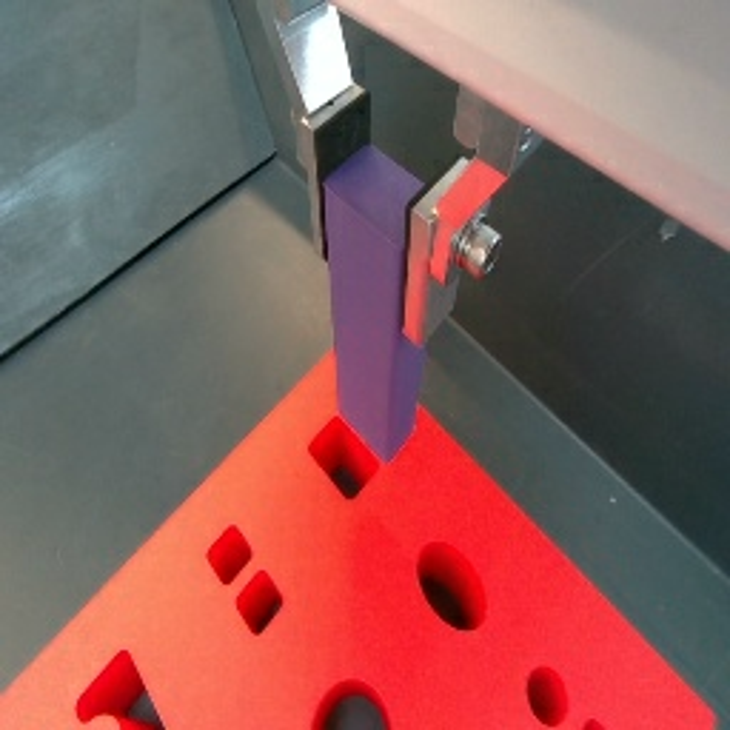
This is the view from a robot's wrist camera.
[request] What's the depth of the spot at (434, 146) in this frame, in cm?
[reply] 32.0
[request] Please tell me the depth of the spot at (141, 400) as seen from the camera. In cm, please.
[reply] 32.4
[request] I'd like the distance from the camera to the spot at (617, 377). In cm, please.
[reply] 27.2
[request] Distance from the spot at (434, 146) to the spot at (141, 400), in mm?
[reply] 254
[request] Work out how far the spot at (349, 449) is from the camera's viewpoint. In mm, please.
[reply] 271
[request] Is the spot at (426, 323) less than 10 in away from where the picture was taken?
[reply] yes
